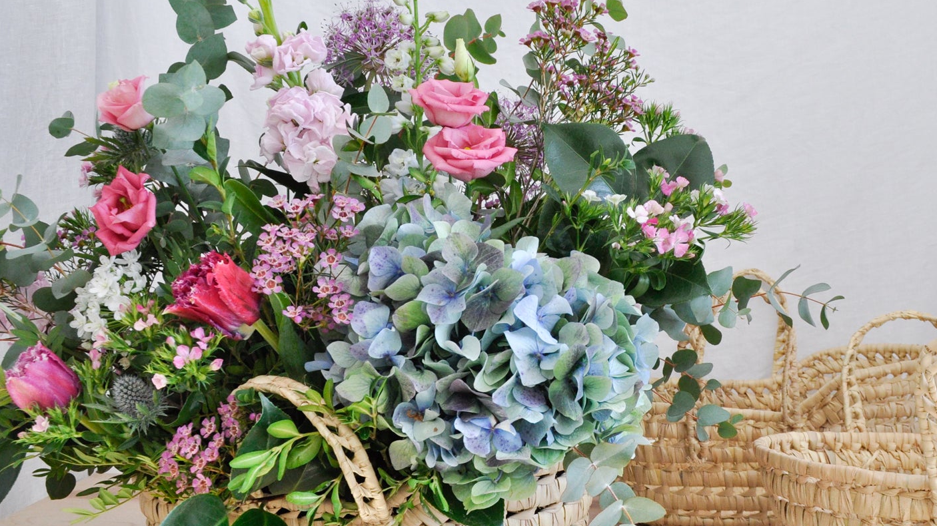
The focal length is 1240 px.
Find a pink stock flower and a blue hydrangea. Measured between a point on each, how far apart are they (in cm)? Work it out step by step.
Pink stock flower: at (305, 132), depth ≈ 80.6 cm
Blue hydrangea: at (488, 348), depth ≈ 74.2 cm
Difference in the image plane ≈ 17.7 cm
Depth difference = 80.6 - 74.2 = 6.4 cm
Total distance = √(difference in the image plane² + depth difference²) = √(17.7² + 6.4²) = 18.8 cm
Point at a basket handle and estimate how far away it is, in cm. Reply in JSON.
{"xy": [343, 455], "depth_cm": 73.3}
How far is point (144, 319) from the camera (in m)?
0.766
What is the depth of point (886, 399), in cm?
106.7
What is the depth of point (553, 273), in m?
0.746
